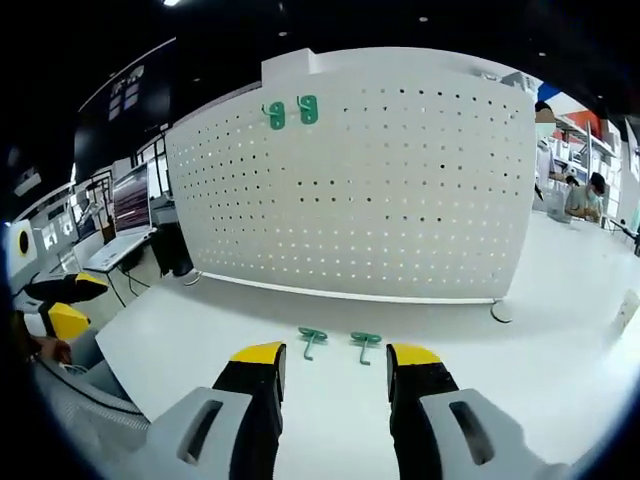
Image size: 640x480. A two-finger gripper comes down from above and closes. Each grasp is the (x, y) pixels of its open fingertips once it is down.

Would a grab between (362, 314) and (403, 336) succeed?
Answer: No

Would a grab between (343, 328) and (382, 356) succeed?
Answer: Yes

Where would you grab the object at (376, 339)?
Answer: [[343, 344], [388, 344]]

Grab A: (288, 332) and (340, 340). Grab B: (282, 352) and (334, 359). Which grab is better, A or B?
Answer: A

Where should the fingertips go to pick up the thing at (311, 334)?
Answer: [[291, 338], [333, 343]]

